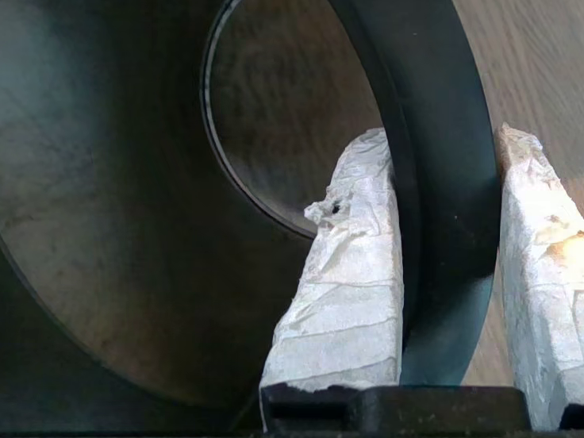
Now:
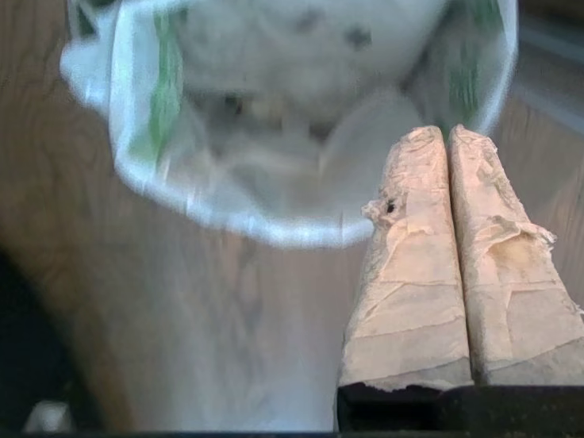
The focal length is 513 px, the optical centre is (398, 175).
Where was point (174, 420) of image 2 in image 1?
out of view
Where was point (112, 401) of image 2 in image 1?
out of view
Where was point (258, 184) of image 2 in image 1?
out of view
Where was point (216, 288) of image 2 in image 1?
out of view
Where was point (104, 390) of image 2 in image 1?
out of view
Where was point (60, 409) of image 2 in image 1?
out of view
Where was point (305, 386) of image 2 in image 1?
out of view
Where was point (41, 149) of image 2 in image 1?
out of view
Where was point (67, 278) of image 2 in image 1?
out of view
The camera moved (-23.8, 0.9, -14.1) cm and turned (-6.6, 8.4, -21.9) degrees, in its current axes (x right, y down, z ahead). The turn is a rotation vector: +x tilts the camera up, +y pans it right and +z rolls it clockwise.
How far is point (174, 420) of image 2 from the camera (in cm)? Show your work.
Match in image 1: out of view, so can't triangulate
Depth: about 73.8 cm
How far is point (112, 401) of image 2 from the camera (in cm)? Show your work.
Match in image 1: out of view, so can't triangulate
Depth: about 70.1 cm
